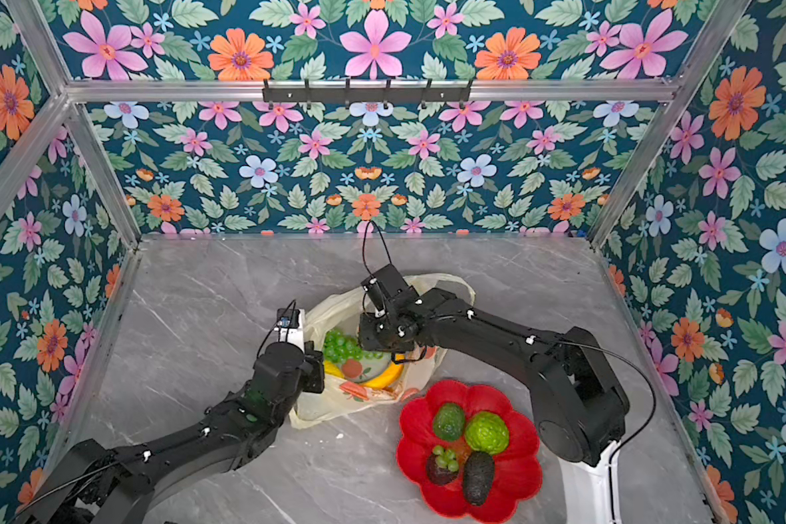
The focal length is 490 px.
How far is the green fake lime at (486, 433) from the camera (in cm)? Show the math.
Opposite edges: (469, 416), (503, 450)
Physical size ~ 7.9 cm
Size in pixels = sqrt((503 - 469)**2 + (450 - 416)**2) = 48 px
Distance = focal length * physical size / size in pixels = 490 * 7.9 / 48 = 80.6 cm
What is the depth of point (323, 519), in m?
0.822
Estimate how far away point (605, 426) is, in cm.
53.9
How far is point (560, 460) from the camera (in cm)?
56.6
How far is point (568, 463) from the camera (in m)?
0.558
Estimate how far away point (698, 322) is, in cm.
93.6
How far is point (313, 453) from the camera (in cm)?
88.9
